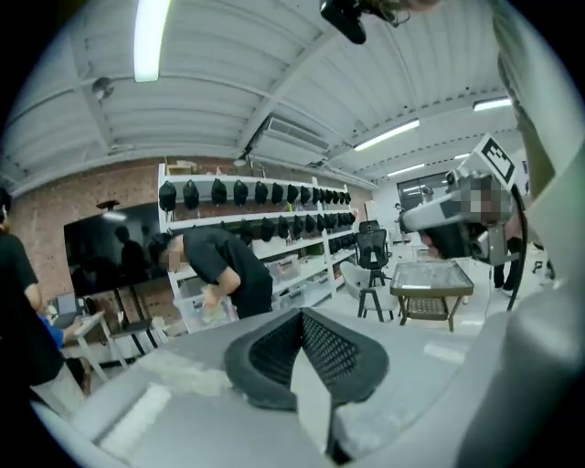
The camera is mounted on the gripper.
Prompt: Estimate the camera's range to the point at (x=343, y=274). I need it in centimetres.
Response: 122.8 cm

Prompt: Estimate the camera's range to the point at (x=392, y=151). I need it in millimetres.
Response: 2590 mm

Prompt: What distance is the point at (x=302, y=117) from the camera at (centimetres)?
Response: 164.0 cm

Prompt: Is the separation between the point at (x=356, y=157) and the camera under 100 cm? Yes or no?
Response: No

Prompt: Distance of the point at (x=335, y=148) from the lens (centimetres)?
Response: 249.9 cm

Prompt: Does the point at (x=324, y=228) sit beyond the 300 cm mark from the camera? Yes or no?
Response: No

